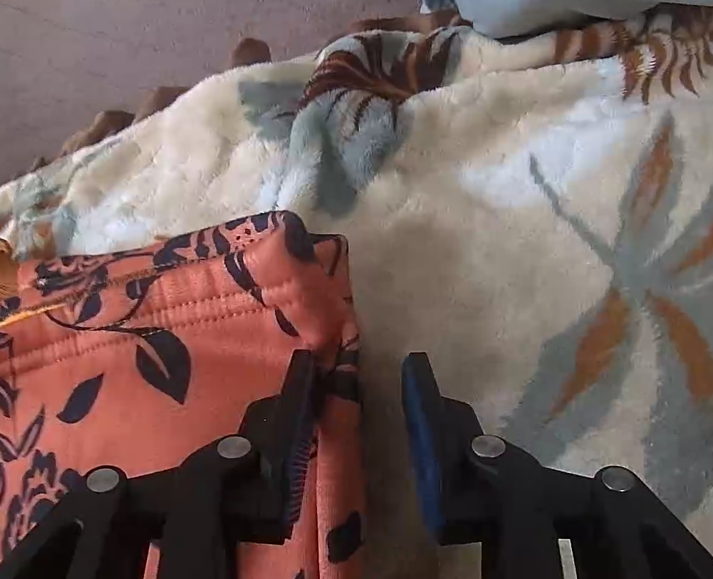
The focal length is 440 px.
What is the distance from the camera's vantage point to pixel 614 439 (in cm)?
12.1

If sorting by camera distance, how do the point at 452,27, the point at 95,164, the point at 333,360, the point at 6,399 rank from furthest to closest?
1. the point at 95,164
2. the point at 452,27
3. the point at 6,399
4. the point at 333,360

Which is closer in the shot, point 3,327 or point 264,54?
point 3,327

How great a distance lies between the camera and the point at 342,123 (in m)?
0.17

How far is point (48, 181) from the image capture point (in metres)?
0.24

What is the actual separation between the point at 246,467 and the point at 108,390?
8.9 centimetres

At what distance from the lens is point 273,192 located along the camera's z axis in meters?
0.19

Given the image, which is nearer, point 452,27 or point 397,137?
point 397,137

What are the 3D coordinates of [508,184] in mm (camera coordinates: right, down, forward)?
(61, -41, 166)

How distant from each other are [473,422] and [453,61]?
0.17 m

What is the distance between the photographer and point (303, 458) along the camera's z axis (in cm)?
9.2

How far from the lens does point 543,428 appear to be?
0.422 feet

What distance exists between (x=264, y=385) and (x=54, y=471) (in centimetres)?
9.6

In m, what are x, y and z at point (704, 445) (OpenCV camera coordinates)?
(0.119, 0.057, 0.109)

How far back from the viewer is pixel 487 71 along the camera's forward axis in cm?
18.3

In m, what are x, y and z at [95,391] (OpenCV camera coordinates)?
(-0.094, 0.039, 0.137)

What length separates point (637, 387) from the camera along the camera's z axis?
0.409 feet

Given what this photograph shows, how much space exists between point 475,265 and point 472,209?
0.078 ft

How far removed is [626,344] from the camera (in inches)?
5.17

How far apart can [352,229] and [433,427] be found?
96 mm

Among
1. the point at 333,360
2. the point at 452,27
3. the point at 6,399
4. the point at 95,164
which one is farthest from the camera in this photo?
the point at 95,164

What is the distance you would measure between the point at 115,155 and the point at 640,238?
278 mm

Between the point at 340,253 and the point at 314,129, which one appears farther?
the point at 314,129
